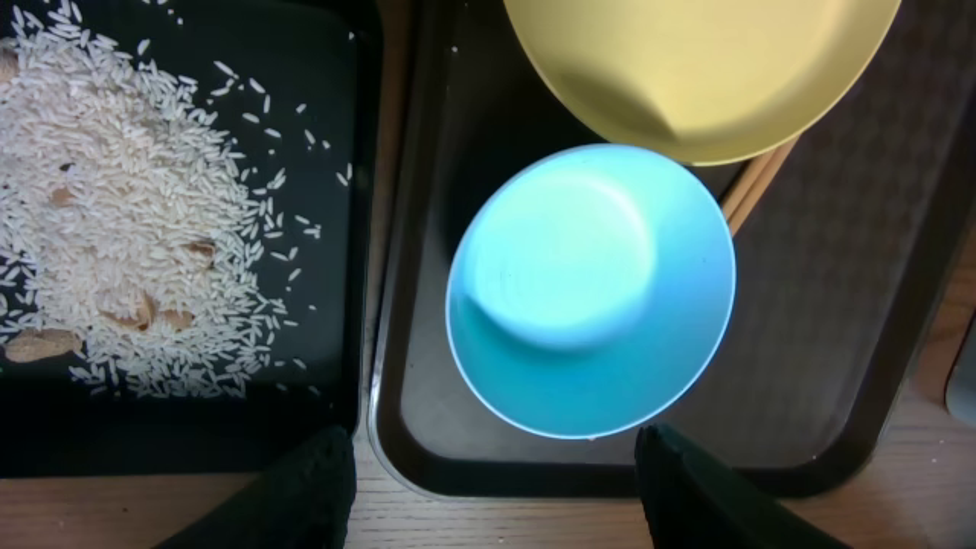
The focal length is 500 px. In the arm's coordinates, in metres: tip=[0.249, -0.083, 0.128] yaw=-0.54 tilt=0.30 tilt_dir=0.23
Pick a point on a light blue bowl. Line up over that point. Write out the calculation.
Light blue bowl: pixel (590, 284)
Going straight down, the gripper lands at: (423, 276)
Offset right in the picture: about 0.080 m
Offset up in the picture: about -0.007 m
Picture right, in the arm's axes = (cos(yaw), sin(yaw)) = (cos(-0.54), sin(-0.54)) = (0.858, -0.514)
Picture up, in the arm's axes = (-sin(yaw), cos(yaw)) = (0.514, 0.858)
Move = offset right * picture right + offset up * picture up = 0.080 * (0.858, -0.514) + (-0.007) * (0.514, 0.858) = (0.065, -0.047) m
Target = tip + move = (0.249, -0.083) + (0.065, -0.047) = (0.314, -0.130) m
Length of the move = sqrt(0.065^2 + (-0.047)^2) = 0.080 m
Lined up already (within 0.02 m)? 0.080 >= 0.02, so no
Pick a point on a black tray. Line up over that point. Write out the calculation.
Black tray: pixel (848, 237)
Going straight down, the gripper lands at: (423, 276)
Offset right in the picture: about 0.230 m
Offset up in the picture: about 0.013 m
Picture right, in the arm's axes = (cos(yaw), sin(yaw)) = (cos(-0.54), sin(-0.54)) = (0.858, -0.514)
Picture up, in the arm's axes = (-sin(yaw), cos(yaw)) = (0.514, 0.858)
Move = offset right * picture right + offset up * picture up = 0.230 * (0.858, -0.514) + 0.013 * (0.514, 0.858) = (0.204, -0.107) m
Target = tip + move = (0.249, -0.083) + (0.204, -0.107) = (0.453, -0.190) m
Length of the move = sqrt(0.204^2 + (-0.107)^2) = 0.230 m
Lined up already (within 0.02 m)? 0.230 >= 0.02, so no
